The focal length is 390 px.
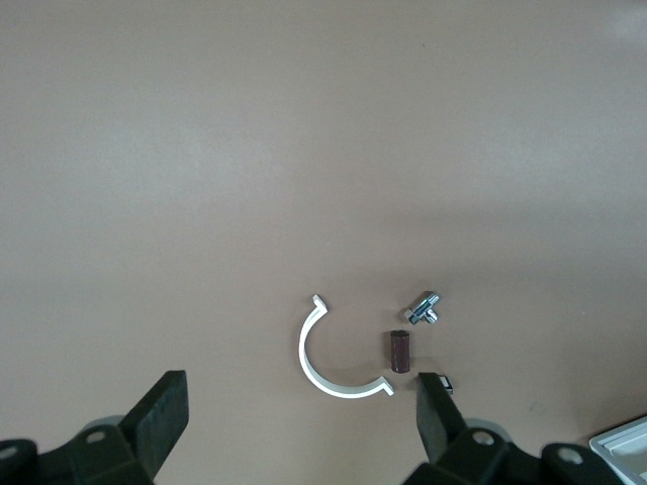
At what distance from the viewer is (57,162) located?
58.2cm

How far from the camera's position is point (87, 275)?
1.996 feet

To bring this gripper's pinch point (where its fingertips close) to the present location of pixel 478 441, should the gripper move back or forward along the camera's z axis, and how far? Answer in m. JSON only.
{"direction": "back", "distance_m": 0.060}

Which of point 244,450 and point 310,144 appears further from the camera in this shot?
point 244,450

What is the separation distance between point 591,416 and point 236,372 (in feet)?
1.98

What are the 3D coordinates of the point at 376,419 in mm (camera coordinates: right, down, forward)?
(83, 289, 651)

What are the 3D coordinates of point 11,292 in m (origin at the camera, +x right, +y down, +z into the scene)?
(-0.495, 0.072, 0.611)

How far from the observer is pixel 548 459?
9.6 centimetres

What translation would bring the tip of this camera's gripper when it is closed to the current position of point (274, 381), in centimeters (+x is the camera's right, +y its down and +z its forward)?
(-7.5, 15.8, 47.4)

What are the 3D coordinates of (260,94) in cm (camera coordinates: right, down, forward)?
(-9.7, -22.3, 57.1)

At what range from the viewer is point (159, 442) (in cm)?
12.8

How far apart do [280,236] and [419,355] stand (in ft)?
0.96

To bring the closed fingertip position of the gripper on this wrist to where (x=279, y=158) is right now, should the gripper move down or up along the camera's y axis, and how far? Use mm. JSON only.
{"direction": "up", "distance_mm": 195}

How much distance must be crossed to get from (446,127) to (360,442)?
1.726 feet

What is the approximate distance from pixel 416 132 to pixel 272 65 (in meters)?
0.23

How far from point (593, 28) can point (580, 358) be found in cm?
50.7

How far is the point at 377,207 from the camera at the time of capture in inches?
23.55

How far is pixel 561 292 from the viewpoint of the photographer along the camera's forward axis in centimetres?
62.3

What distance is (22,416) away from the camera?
642 mm

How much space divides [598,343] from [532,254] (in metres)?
0.19

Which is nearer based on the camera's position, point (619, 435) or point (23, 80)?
point (23, 80)

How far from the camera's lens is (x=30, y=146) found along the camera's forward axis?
22.73 inches

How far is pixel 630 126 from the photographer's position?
0.58 metres

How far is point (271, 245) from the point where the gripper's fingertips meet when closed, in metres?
0.45
